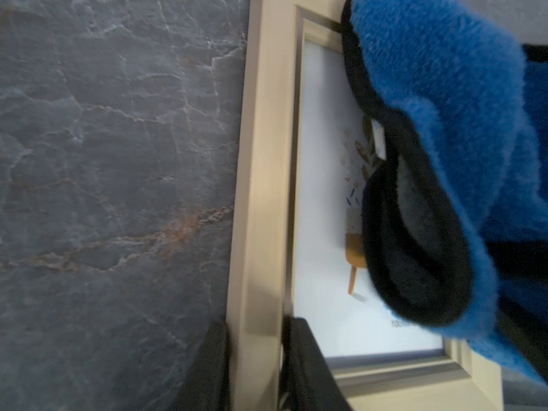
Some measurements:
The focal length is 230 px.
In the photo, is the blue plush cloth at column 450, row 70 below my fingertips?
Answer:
nope
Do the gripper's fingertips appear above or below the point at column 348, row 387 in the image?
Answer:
above
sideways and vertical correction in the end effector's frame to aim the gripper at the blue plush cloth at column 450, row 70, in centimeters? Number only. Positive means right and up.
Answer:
[7.1, 9.0]
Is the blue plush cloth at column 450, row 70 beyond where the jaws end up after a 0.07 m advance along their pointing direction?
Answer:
nope
